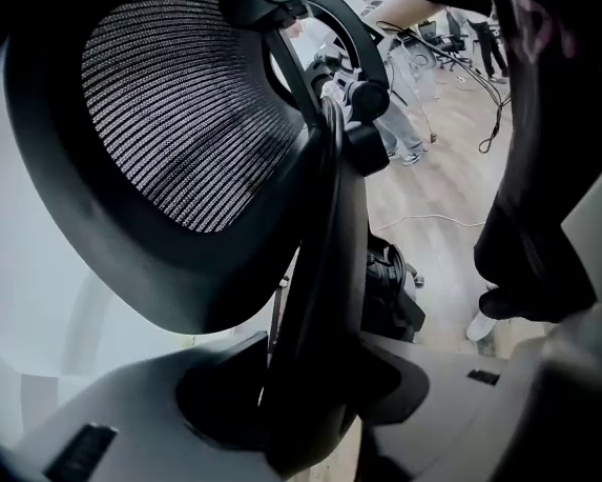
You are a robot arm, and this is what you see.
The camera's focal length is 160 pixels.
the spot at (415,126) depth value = 1.37 m
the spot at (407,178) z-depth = 1.19 m
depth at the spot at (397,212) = 1.13 m
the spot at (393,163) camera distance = 1.38 m
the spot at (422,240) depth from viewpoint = 0.90 m
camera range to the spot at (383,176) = 1.39 m
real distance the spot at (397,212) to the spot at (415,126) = 1.24 m
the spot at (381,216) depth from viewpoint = 1.22 m
